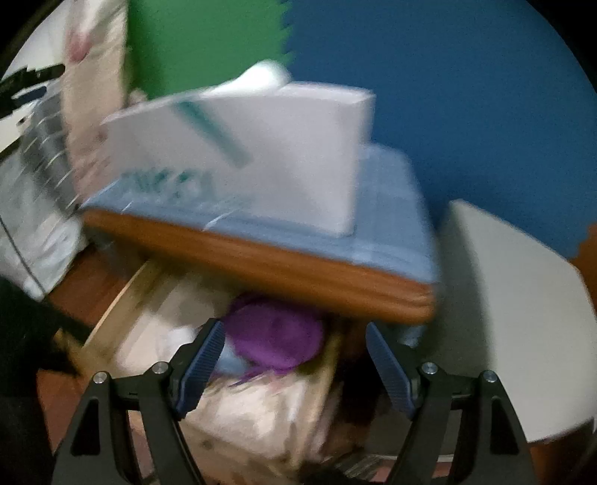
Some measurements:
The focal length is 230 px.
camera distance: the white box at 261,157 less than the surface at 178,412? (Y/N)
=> N.
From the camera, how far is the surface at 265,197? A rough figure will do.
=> The surface at 265,197 sits about 18 cm away.
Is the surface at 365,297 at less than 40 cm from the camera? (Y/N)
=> Y.
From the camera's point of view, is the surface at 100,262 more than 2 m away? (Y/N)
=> N.
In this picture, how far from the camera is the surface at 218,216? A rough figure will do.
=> It's roughly 19 cm from the lens.
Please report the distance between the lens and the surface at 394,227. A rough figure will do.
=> 20 cm from the camera.
